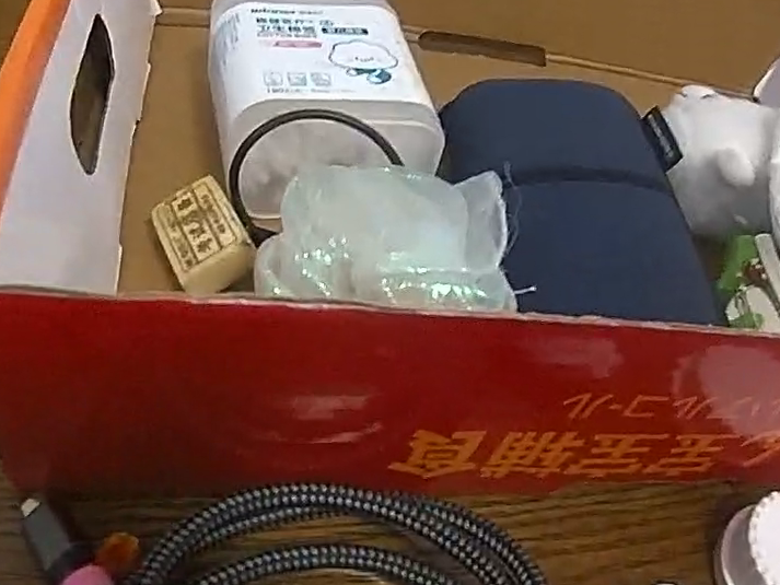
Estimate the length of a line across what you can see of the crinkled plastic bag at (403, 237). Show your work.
Real size ≈ 4.8 cm
Endpoints: (282, 230), (506, 244)
Apparent size = √((506 - 282)² + (244 - 230)²) = 224 px
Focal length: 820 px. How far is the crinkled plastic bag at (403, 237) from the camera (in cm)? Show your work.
Depth = focal length · real size / apparent size = 820 · 4.8 / 224 = 17.6 cm
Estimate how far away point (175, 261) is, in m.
0.219
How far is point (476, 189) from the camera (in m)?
0.174
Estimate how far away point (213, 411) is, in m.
0.157
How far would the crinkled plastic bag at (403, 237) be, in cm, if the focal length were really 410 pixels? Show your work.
Depth = focal length · real size / apparent size = 410 · 4.8 / 224 = 8.8 cm
